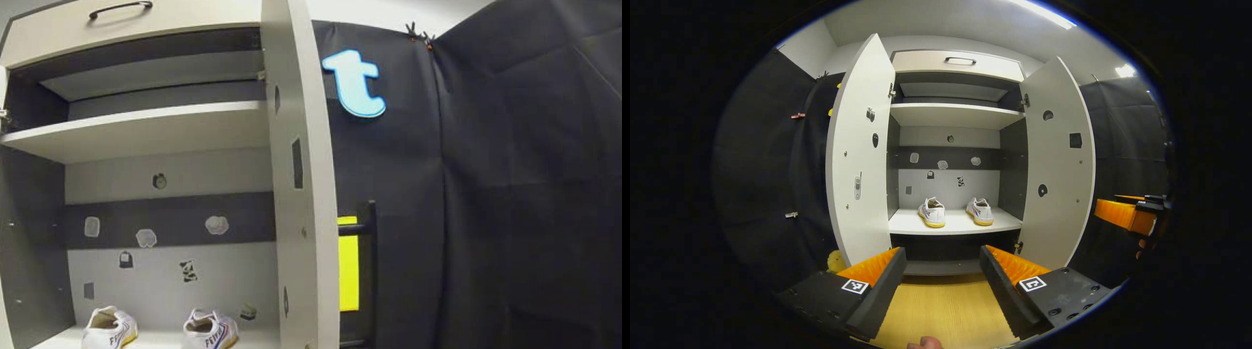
Please compute the straight-line distance between the shoes at pixel (x=109, y=336) and the surface at (x=224, y=77).
64.7 centimetres.
Report the depth value at the shoes at pixel (x=109, y=336).
42.3 centimetres.
Can you tell if the surface at (x=428, y=345) is more than 54 centimetres away from the camera?
Yes.
Give me the range from the camera to the surface at (x=224, y=77).
74.7 centimetres.
